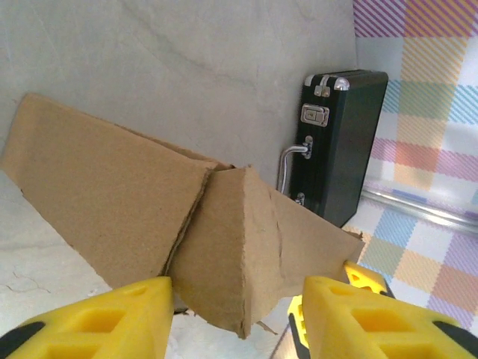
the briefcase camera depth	39.4 centimeters
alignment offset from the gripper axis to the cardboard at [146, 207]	3.2 centimeters left, 1.9 centimeters up
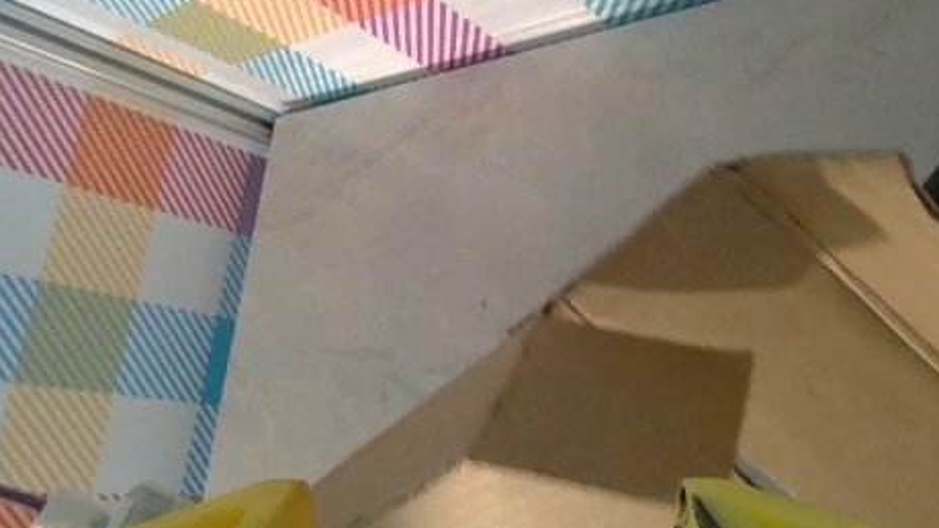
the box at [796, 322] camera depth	17.5 centimeters
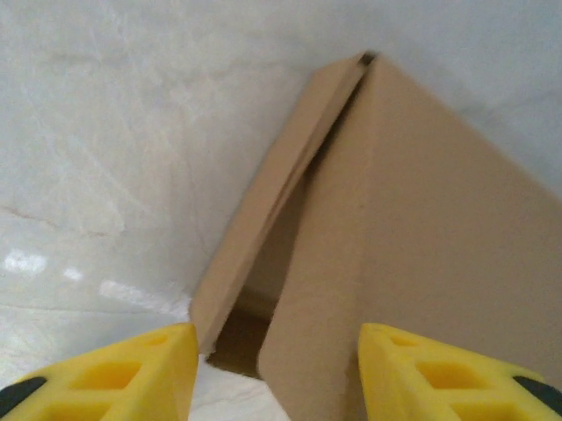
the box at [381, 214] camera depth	12.9 centimeters
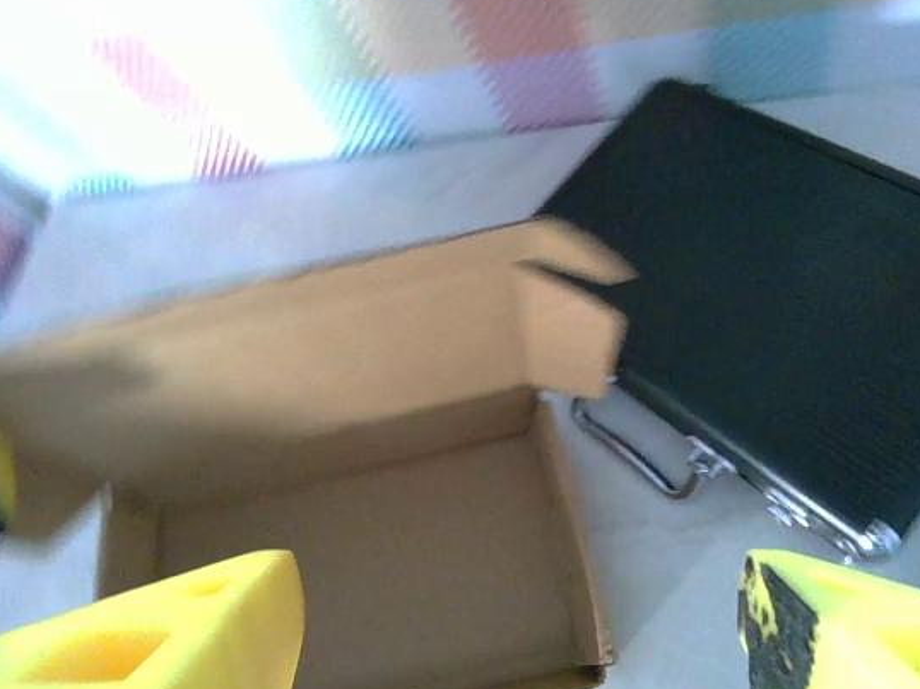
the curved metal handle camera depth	43.1 centimeters
